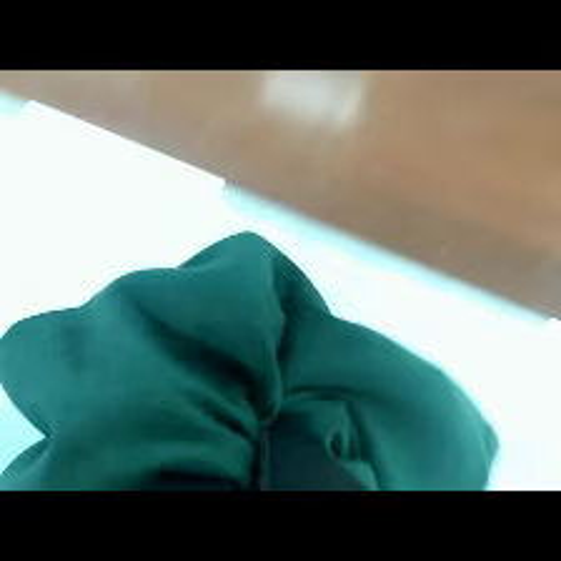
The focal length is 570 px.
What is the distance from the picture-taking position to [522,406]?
22.90 inches

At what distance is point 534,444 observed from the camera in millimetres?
566

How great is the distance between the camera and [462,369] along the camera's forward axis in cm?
60.0

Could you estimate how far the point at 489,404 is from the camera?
58.4 cm

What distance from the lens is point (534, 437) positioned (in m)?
0.57

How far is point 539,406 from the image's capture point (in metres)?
0.58
